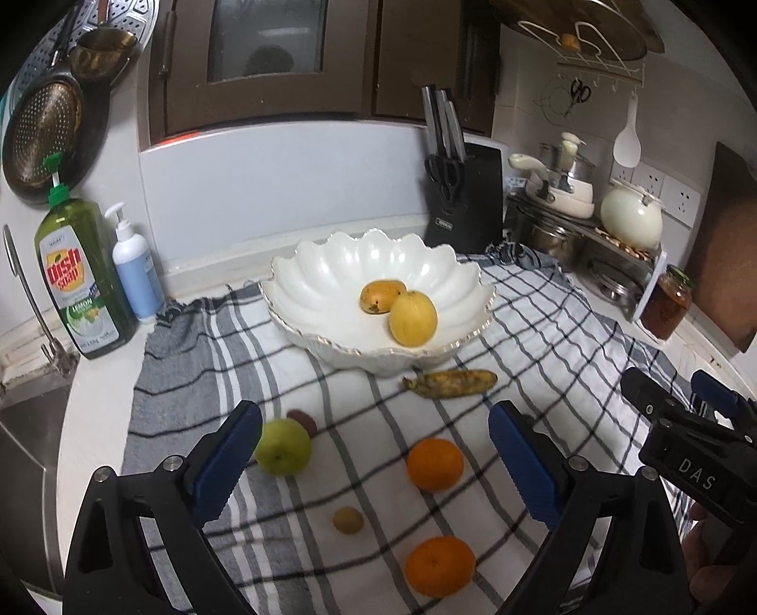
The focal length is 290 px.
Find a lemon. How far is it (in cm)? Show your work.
Location: (414, 319)
Endpoints: (389, 326), (435, 311)
Apparent size = √((435 − 389)² + (326 − 311)²) = 48 px
True size ≈ 5.4 cm
Depth = focal length × true size ÷ apparent size = 290 × 5.4 ÷ 48 = 32.6 cm
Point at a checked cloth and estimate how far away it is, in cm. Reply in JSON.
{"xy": [558, 357], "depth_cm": 34.3}
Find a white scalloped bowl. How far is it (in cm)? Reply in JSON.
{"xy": [311, 295], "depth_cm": 40.1}
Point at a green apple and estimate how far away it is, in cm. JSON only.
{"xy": [282, 451], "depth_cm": 19.5}
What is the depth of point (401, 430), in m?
0.259
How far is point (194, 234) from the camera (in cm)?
38.4
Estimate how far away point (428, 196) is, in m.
0.566
